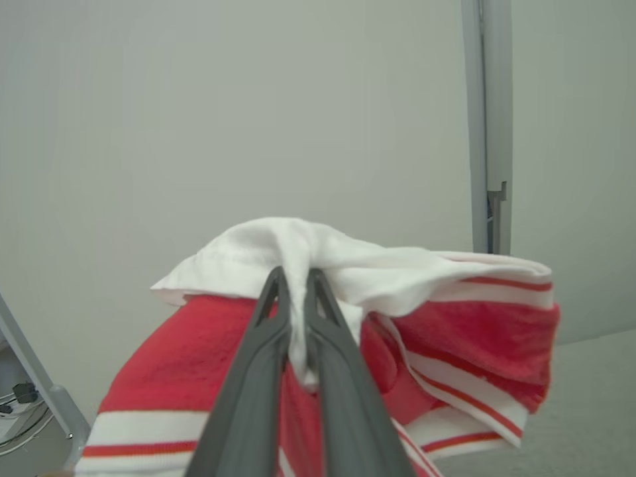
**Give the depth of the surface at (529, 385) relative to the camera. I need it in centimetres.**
14.6

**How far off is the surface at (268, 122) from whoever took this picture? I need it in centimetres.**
54.1

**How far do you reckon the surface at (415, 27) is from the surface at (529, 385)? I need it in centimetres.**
53.7

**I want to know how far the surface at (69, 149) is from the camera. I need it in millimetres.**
533

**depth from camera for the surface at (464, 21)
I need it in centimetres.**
51.1

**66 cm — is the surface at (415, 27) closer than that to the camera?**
yes

